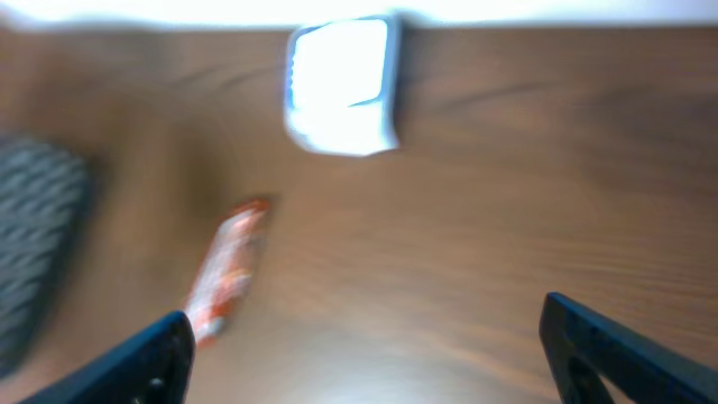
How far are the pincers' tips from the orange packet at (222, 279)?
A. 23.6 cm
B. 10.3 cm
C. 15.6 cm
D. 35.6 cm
D
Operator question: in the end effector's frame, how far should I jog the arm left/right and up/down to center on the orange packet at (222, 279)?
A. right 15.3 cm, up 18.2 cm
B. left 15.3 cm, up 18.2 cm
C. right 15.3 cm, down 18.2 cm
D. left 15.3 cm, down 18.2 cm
D
